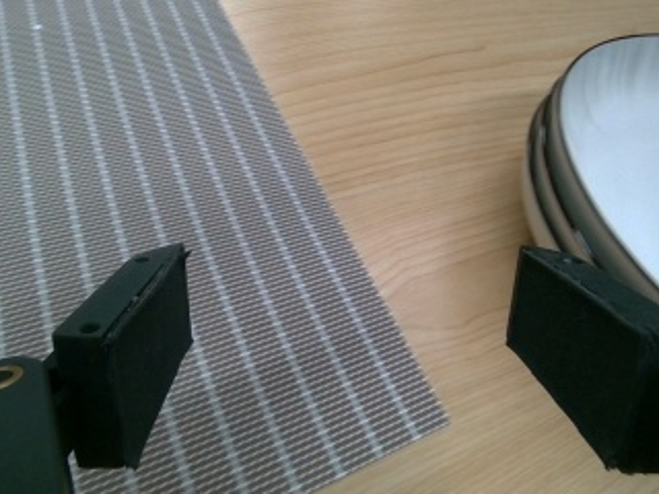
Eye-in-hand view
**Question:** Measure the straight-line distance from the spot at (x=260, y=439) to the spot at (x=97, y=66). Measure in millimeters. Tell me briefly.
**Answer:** roughly 167 mm

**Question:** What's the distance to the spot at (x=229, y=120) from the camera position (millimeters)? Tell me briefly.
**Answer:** 187 mm from the camera.

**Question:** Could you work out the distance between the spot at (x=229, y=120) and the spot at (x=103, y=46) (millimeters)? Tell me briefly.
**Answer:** roughly 70 mm

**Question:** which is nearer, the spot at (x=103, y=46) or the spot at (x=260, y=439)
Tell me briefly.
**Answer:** Going with the spot at (x=260, y=439).

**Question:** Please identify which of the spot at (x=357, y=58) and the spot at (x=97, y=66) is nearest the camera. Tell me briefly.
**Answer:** Looks like the spot at (x=97, y=66).

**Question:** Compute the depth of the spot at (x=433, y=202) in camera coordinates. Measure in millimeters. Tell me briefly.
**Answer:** 186 mm, roughly.

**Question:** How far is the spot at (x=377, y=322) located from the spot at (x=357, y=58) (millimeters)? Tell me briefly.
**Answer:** It comes to 146 mm.

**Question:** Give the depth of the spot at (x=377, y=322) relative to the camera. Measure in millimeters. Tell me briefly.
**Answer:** It's roughly 150 mm from the lens.

